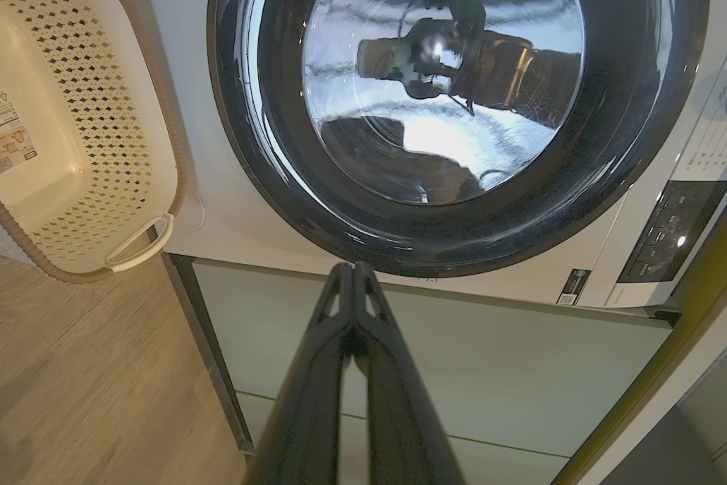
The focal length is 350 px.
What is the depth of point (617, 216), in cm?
41.4
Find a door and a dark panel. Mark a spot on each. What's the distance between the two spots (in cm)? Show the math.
Door: pixel (270, 155), depth ≈ 44.8 cm
Dark panel: pixel (668, 226), depth ≈ 41.1 cm
Gap across the image ≈ 50.6 cm
Depth gap = 44.8 − 41.1 = 3.7 cm
Distance = √(gap across the image² + depth gap²) = √(50.6² + 3.7²) = 50.7 cm
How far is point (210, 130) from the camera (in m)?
0.480
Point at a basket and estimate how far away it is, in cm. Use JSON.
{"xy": [137, 118], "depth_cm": 45.5}
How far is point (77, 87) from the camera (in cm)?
43.7
